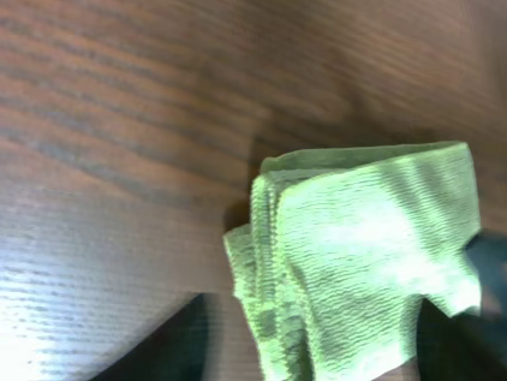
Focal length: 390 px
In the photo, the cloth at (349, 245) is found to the right of the gripper.
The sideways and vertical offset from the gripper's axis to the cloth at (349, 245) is 0.021 m right and 0.046 m down.
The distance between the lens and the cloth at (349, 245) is 0.196 m.
